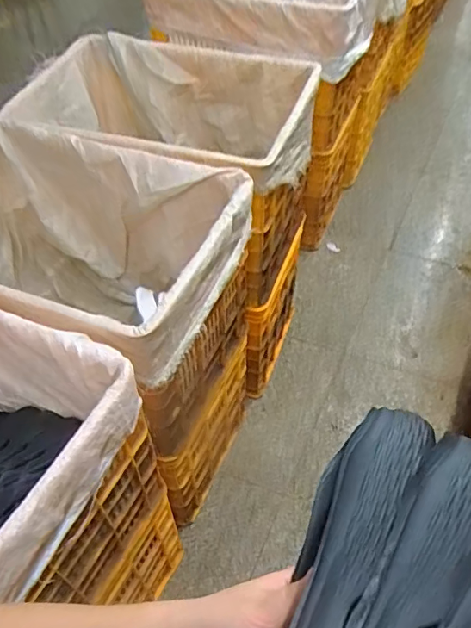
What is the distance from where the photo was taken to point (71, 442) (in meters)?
0.645

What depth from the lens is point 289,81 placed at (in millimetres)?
1469

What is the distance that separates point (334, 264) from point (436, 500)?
2041 millimetres

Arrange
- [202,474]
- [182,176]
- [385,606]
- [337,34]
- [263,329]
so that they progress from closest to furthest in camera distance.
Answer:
1. [385,606]
2. [182,176]
3. [202,474]
4. [263,329]
5. [337,34]

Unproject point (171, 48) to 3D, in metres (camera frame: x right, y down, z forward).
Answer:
(-0.171, -0.675, 1.579)

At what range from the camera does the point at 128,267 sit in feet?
4.453

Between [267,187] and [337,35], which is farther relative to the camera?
[337,35]

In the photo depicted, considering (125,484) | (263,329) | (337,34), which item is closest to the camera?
(125,484)

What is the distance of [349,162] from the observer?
246.5 centimetres

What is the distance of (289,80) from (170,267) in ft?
1.875

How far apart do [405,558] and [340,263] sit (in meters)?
2.052

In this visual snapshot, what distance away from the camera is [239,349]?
1.349 m

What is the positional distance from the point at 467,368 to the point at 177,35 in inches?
60.10

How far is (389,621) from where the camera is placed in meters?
0.219

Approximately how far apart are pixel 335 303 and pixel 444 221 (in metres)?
0.741

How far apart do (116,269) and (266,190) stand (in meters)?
0.453

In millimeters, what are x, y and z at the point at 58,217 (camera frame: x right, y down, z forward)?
(-440, -216, 1351)

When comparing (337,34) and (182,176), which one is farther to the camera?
(337,34)

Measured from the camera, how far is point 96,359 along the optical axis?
766 mm

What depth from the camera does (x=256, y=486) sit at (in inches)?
57.71

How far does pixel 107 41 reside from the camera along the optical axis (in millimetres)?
1537

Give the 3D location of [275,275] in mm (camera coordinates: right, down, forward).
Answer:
(112, -87, 1478)
